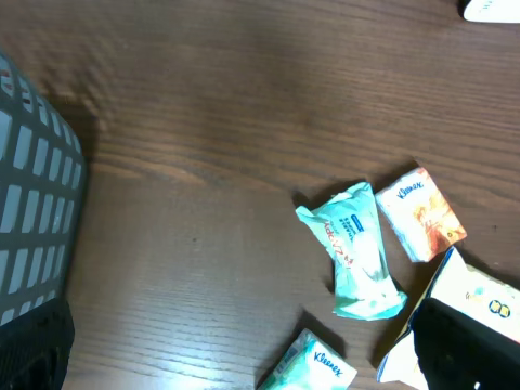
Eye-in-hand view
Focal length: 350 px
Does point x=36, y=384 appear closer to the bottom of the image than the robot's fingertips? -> yes
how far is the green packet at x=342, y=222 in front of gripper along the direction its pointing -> approximately 19.5 centimeters
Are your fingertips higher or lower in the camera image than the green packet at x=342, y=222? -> lower
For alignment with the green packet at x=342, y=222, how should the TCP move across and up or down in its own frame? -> right by 8.9 centimeters, down by 8.4 centimeters
